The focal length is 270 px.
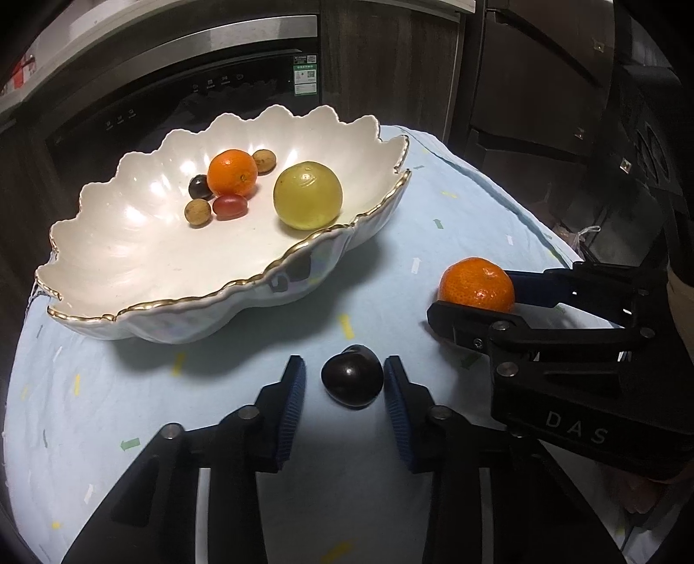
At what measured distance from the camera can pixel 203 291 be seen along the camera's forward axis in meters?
0.147

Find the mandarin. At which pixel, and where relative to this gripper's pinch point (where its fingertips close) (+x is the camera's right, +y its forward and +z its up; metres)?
[476,284], offset (0.064, -0.012, 0.039)

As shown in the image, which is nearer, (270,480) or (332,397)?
(270,480)

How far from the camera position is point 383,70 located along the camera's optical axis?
39.1 cm

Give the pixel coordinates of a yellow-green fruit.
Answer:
(308, 195)

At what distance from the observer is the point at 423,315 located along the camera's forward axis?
0.145 m

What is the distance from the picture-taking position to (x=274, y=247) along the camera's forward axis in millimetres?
173

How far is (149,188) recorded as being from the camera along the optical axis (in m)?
0.203

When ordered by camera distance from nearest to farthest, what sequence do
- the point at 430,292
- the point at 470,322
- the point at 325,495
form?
the point at 325,495
the point at 470,322
the point at 430,292

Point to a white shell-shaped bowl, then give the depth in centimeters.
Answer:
[143,265], 16.4 centimeters

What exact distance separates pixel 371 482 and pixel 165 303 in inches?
4.03

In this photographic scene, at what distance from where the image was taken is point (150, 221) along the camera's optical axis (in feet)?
0.650

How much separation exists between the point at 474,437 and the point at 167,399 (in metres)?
0.138

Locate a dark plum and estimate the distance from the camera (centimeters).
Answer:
(352,381), 10.3 centimeters

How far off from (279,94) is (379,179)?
39.0 cm

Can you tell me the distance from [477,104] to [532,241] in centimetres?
47.8

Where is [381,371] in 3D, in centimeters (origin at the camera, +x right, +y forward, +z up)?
(1.6, 11.3, -3.4)

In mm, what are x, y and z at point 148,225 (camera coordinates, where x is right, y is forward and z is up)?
(-185, 194, 64)

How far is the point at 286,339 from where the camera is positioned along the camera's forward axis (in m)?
0.135

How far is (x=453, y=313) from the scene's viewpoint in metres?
0.117

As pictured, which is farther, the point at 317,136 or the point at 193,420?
the point at 317,136
